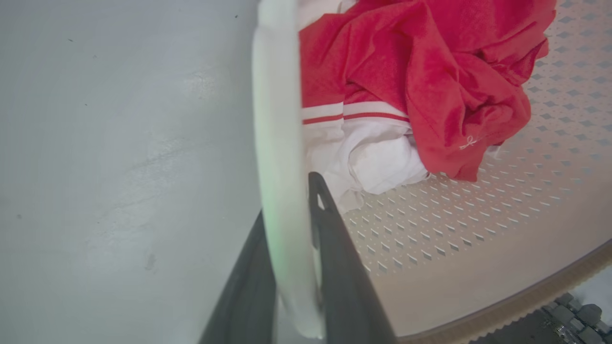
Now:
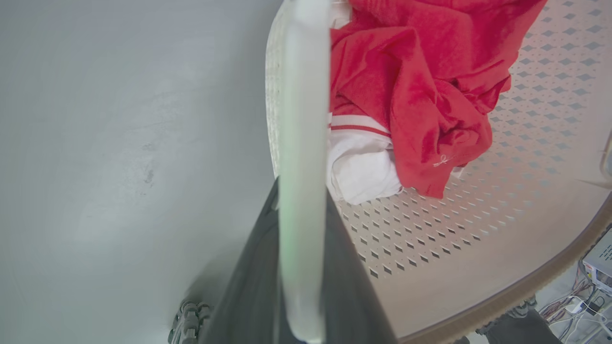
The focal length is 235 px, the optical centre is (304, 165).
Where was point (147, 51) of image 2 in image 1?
[138, 91]
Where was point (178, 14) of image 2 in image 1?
[173, 38]
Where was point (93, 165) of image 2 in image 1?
[88, 236]
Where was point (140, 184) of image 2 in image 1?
[147, 252]
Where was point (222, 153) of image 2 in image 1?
[244, 208]
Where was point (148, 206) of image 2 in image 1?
[159, 275]
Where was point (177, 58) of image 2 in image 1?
[178, 96]
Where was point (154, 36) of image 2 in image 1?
[145, 71]
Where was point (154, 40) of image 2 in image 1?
[146, 76]
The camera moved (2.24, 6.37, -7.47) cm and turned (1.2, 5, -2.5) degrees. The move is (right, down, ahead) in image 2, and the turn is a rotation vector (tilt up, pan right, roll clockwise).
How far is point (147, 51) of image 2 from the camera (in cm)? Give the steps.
In image 1: (138, 91)
Lens distortion: small
Corrected for the turn = (138, 91) rotated by (-1.2, -5, 2.5) degrees = (110, 83)
Disparity in x = 110 − 147 = -37 px
Pixels from centre = 110 − 304 = -194 px
Depth = (focal length × move right − pixels from centre × move ahead) ÷ disparity = (235 × 2.24 − (-194) × (-7.47)) ÷ (-37) = (526.4 − 1449.18) ÷ (-37) = -922.78 ÷ (-37) = 24.9 cm
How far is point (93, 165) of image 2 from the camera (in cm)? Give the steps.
In image 1: (88, 236)
Lens distortion: too large to triangulate
Depth ≈ 27.4 cm
